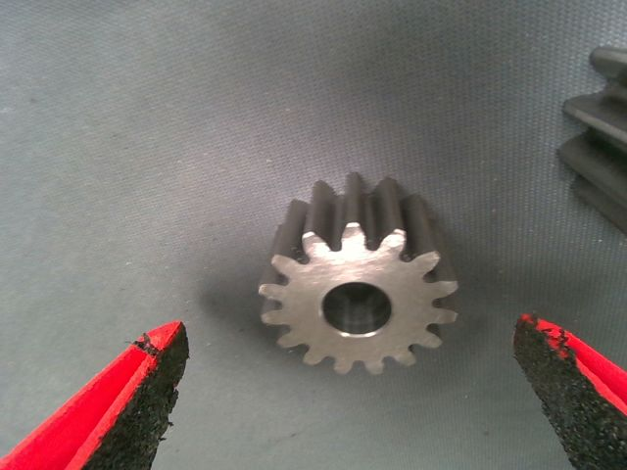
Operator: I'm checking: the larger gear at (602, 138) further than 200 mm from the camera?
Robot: no
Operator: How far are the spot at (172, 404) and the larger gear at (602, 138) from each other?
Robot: around 110 mm
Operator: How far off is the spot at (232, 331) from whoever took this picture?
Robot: around 123 mm
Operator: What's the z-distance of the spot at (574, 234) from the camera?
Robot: around 96 mm
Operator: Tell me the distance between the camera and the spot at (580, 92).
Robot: around 78 mm
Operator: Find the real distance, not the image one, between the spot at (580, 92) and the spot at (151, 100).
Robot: around 93 mm
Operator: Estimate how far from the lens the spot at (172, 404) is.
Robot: around 87 mm
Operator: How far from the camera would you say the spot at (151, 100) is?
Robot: around 85 mm
